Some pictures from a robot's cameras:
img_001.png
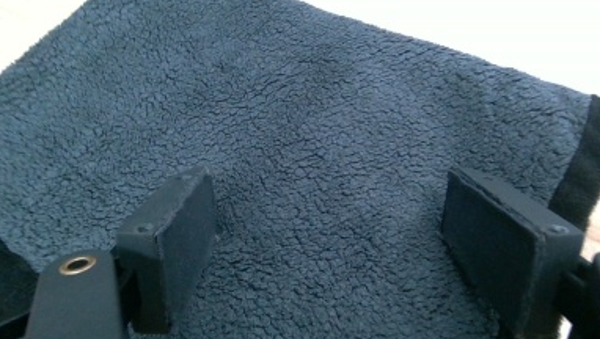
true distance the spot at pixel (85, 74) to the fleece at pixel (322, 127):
9.0cm
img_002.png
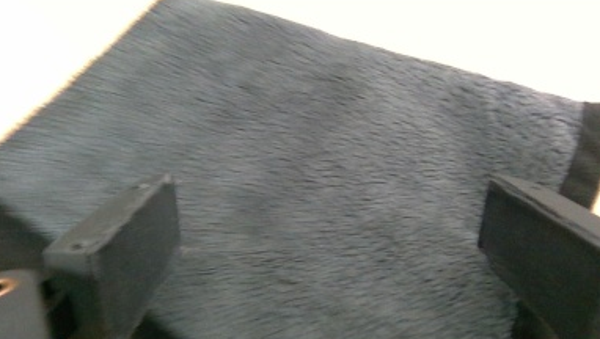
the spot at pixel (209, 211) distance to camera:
12.4cm
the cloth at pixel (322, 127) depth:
15.4cm
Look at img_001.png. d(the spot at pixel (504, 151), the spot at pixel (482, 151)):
0.6cm
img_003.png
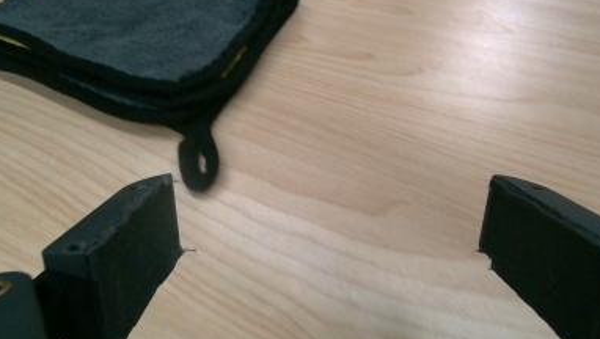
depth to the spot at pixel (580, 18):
23.7cm
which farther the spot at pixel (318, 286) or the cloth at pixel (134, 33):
The cloth at pixel (134, 33)
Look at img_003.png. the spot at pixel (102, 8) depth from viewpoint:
25.3cm
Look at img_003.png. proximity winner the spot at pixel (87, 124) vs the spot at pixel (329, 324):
The spot at pixel (329, 324)
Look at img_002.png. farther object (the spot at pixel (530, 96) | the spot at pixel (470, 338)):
The spot at pixel (530, 96)
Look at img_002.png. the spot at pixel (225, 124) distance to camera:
15.7cm
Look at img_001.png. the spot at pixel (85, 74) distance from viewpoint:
12.3cm
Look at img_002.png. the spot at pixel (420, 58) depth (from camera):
17.3cm
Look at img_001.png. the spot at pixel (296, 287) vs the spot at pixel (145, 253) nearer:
The spot at pixel (145, 253)
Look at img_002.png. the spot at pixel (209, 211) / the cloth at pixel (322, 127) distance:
6.2cm
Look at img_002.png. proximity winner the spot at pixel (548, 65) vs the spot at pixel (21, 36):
The spot at pixel (548, 65)
